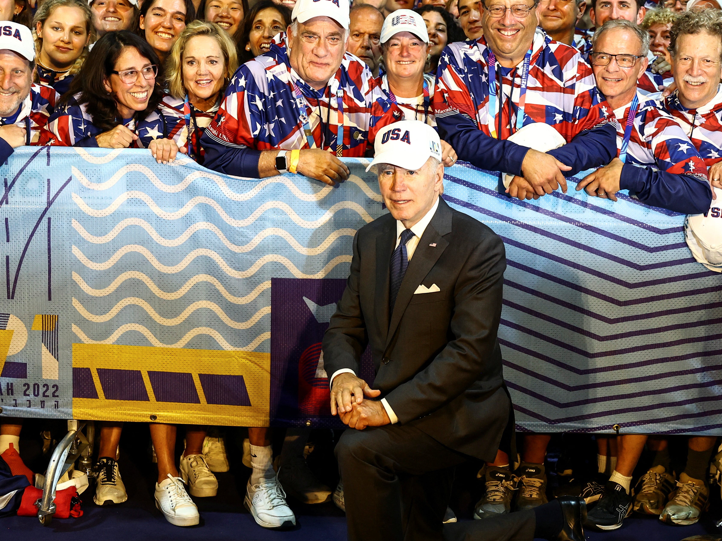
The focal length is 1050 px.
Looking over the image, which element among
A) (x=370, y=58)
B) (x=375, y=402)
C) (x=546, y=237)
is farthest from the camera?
(x=370, y=58)

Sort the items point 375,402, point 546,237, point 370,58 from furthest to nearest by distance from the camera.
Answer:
point 370,58, point 546,237, point 375,402

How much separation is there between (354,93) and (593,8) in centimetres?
216

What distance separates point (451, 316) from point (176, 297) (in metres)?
1.34

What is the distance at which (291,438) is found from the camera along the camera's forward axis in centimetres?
535

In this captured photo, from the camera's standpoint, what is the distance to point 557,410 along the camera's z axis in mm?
4626

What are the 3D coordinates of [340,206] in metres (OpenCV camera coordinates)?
(-0.09, -0.28, 4.50)

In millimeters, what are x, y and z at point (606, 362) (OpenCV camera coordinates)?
(1068, 401, 4561)

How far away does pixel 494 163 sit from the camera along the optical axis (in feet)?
14.6

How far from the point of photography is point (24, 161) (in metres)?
4.53

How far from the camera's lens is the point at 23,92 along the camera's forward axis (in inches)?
189

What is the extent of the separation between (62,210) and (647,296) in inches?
100

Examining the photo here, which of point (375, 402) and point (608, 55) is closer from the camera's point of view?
point (375, 402)

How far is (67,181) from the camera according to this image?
4.53 meters

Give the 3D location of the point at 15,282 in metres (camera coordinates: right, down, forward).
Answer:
(-1.50, 0.05, 4.58)

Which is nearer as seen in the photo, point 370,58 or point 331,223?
point 331,223

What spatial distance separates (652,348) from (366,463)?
1559 mm

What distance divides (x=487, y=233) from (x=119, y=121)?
6.65 ft

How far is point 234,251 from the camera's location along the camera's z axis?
452 cm

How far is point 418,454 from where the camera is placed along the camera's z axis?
376 centimetres

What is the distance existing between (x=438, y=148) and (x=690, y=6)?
108 inches

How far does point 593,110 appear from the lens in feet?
15.8
